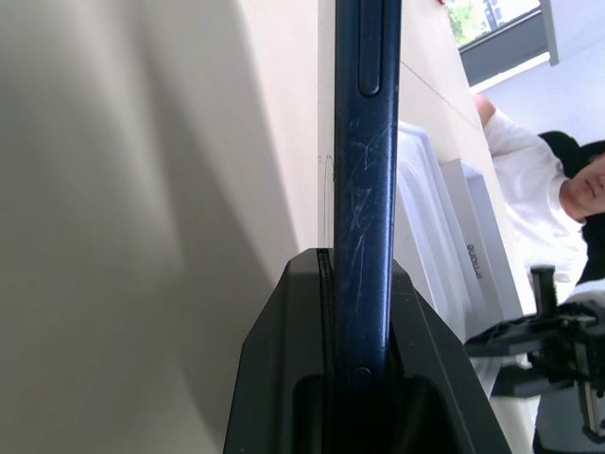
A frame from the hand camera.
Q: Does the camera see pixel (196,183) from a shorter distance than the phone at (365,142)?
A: No.
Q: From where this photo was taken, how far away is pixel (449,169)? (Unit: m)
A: Approximately 0.311 meters.
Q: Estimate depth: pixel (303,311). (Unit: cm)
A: Approximately 6.9 centimeters.
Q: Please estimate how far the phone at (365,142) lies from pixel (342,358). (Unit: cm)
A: Approximately 3.5 centimeters.
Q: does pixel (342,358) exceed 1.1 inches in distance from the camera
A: Yes.
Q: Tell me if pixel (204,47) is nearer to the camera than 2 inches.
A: No.
